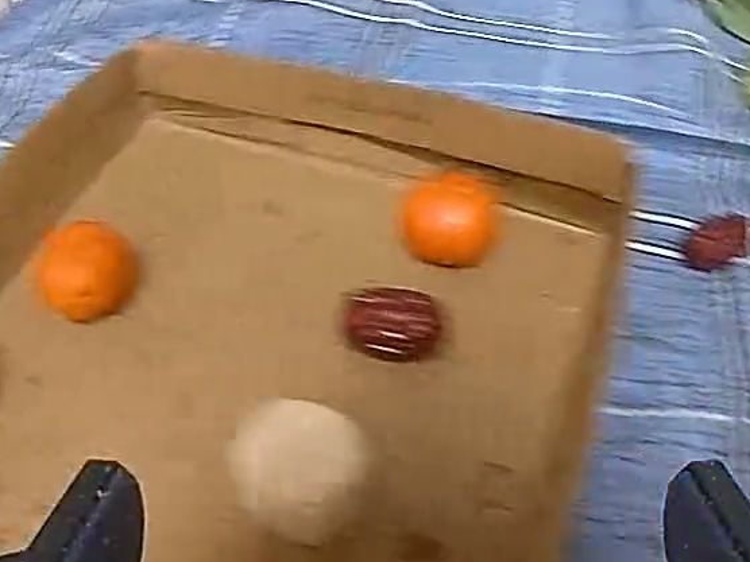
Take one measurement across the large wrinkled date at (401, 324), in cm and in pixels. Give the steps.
True size ≈ 3.0 cm
Endpoints: (343, 324), (443, 324)
Size in pixels = 443 − 343 = 100 px
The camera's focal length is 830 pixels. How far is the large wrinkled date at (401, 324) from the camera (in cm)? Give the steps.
Distance = focal length × true size / size in pixels = 830 × 3.0 / 100 = 24.9 cm
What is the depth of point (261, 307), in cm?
26.7
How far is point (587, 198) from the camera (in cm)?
28.8
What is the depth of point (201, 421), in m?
0.24
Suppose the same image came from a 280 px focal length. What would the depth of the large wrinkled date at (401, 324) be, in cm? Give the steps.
Distance = focal length × true size / size in pixels = 280 × 3.0 / 100 = 8.4 cm
